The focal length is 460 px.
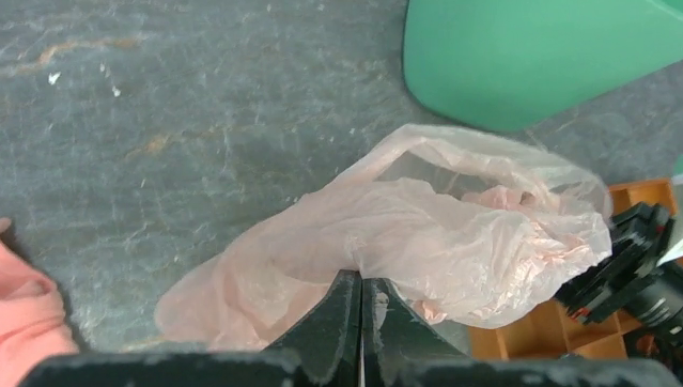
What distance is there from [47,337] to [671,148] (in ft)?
2.73

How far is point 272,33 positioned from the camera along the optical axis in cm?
49.0

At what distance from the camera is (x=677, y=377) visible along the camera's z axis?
1.612 feet

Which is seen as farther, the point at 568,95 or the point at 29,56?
the point at 568,95

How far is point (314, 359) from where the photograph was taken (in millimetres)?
73

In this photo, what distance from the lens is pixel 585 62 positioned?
1.241ft

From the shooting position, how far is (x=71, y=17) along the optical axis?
423 mm

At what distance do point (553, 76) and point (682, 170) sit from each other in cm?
14.5

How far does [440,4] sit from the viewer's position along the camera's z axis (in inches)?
17.86

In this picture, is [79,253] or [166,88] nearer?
[79,253]

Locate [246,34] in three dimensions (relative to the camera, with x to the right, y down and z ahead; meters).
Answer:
(-0.095, -0.160, 0.479)

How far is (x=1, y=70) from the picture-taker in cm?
39.4

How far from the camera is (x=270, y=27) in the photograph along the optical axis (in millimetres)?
491

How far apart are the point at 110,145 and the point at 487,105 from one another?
1.211 feet

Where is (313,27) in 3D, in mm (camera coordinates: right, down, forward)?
(-29, -180, 510)

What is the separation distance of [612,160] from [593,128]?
5.4cm

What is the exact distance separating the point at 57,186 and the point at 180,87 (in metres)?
0.14

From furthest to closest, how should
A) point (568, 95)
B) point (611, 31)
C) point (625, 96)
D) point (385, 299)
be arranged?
point (625, 96) > point (568, 95) > point (611, 31) > point (385, 299)

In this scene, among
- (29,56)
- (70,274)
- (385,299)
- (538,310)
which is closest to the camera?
(385,299)

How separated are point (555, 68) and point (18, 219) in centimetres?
45.8

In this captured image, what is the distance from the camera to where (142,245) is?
398 millimetres

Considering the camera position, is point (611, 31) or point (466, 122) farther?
point (466, 122)

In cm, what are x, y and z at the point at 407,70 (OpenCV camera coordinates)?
(7.5, -13.9, 52.2)
